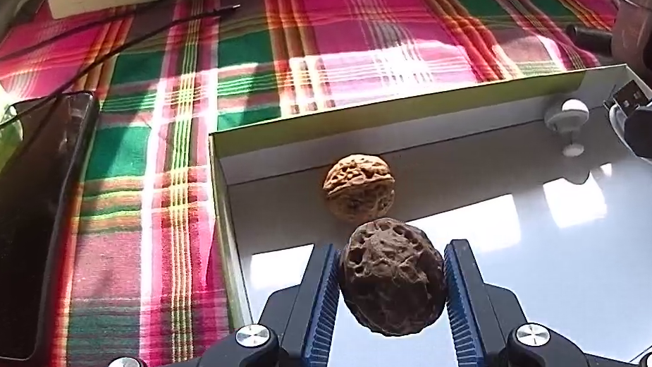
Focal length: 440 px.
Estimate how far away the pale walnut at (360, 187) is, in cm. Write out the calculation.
Physical size ≈ 2.9 cm
Edges: (325, 199), (392, 177)
Size in pixels = √((392 - 325)² + (199 - 177)²) = 71 px
Distance from the camera = focal length × physical size / size in pixels = 440 × 2.9 / 71 = 18.0 cm
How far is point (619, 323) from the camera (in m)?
0.164
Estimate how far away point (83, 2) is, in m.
0.295
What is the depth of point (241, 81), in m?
0.250
